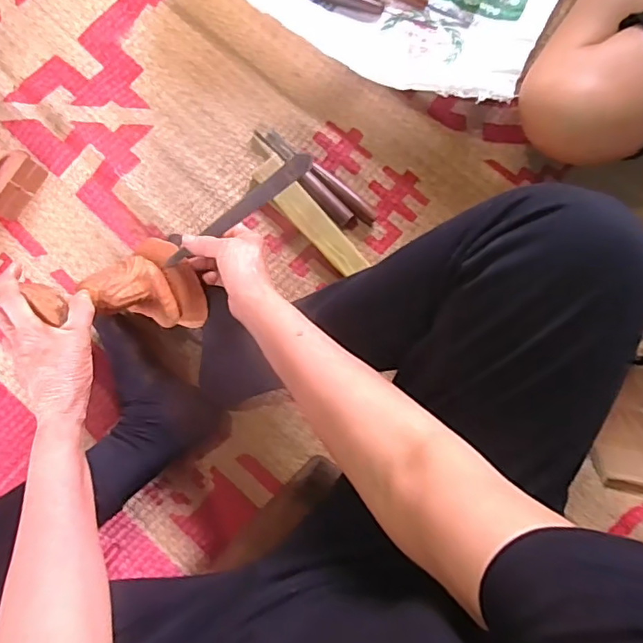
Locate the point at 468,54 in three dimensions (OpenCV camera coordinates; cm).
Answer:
(17.7, -33.7, 66.6)

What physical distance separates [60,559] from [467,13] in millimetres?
750

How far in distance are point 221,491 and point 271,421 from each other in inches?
4.03

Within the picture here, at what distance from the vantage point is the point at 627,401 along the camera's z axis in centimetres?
57.2

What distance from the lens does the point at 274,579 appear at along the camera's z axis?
45.2 centimetres

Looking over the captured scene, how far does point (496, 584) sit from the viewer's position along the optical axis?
28.0 centimetres

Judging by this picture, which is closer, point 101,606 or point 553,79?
point 101,606

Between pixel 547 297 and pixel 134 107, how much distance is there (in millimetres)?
542

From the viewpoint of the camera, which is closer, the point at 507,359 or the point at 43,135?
the point at 507,359

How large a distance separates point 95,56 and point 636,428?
0.750 metres

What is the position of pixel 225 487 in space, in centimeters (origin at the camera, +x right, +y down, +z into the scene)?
(-12.3, 19.4, 65.3)

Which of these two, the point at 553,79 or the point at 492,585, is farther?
the point at 553,79

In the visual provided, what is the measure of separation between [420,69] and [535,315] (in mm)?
414

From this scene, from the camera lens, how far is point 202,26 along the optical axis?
0.641 m

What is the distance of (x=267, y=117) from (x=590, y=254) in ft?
1.446

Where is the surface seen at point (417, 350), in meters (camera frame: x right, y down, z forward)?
(0.069, 0.018, 0.434)

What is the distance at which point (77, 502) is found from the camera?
398 mm

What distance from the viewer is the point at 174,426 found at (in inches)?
23.05

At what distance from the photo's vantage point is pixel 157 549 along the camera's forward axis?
0.638 metres

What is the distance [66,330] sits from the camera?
0.435 meters

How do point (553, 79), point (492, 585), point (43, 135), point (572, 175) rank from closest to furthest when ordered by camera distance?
point (492, 585) < point (553, 79) < point (43, 135) < point (572, 175)

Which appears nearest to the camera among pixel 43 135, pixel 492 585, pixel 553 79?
pixel 492 585

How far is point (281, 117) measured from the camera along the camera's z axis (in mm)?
656
